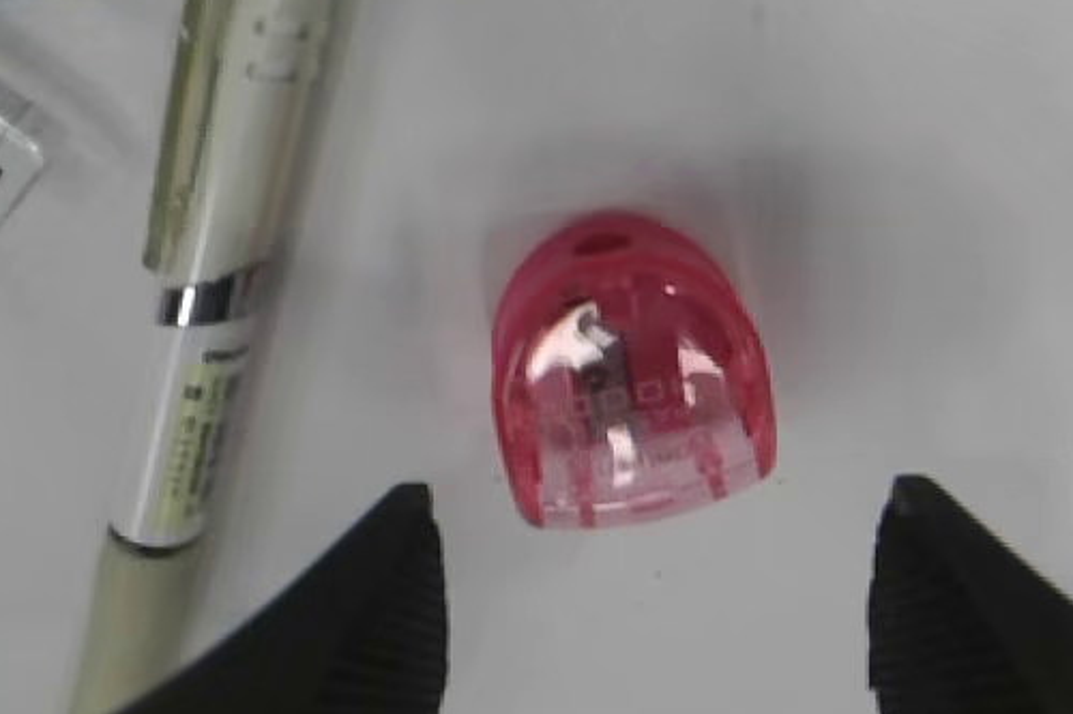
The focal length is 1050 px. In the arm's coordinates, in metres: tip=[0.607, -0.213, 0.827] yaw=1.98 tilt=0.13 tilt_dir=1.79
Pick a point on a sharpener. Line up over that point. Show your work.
Sharpener: at (636, 374)
Where the gripper would land: (633, 419)
Gap right in the image: about 0.000 m
Gap up in the image: about 0.008 m
Image right, in the arm's axes = (cos(yaw), sin(yaw)) = (cos(1.98), sin(1.98)) = (-0.398, 0.917)
Image up, in the arm's axes = (-sin(yaw), cos(yaw)) = (-0.917, -0.398)
Move = gap right * image right + gap up * image up = 0.000 * (-0.398, 0.917) + 0.008 * (-0.917, -0.398) = (-0.007, -0.003) m
Target = tip + move = (0.607, -0.213) + (-0.007, -0.003) = (0.600, -0.216) m
Distance to move = sqrt((-0.007)^2 + (-0.003)^2) = 0.008 m
Lined up before the move (within 0.02 m)? 0.008 < 0.02, so yes
